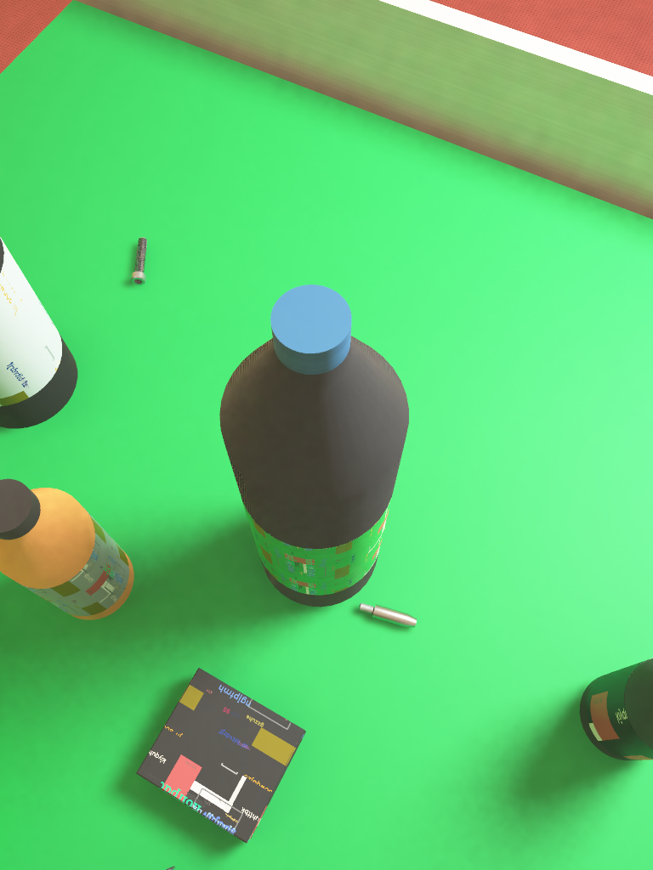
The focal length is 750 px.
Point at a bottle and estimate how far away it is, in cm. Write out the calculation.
Position in the image: (61, 551)
Endpoints: (32, 590), (83, 507)
Size in the image = √((83 - 32)² + (590 - 507)²) = 97 px
Real size ≈ 5.7 cm
Distance from the camera = focal length × real size / size in the image = 750 × 5.7 / 97 = 44.1 cm
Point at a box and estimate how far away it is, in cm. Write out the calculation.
Position in the image: (222, 754)
Endpoints: (167, 722), (276, 787)
Size in the image = √((276 - 167)² + (787 - 722)²) = 127 px
Real size ≈ 8.1 cm
Distance from the camera = focal length × real size / size in the image = 750 × 8.1 / 127 = 47.8 cm
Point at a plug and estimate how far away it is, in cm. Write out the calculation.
Position in the image: (389, 615)
Endpoints: (360, 606), (415, 623)
Size in the image = √((415 - 360)² + (623 - 606)²) = 58 px
Real size ≈ 4.1 cm
Distance from the camera = focal length × real size / size in the image = 750 × 4.1 / 58 = 53.0 cm
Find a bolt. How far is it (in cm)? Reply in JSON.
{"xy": [139, 263], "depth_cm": 65.4}
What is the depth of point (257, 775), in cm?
47.2
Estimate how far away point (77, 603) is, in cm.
48.9
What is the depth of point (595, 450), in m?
0.59
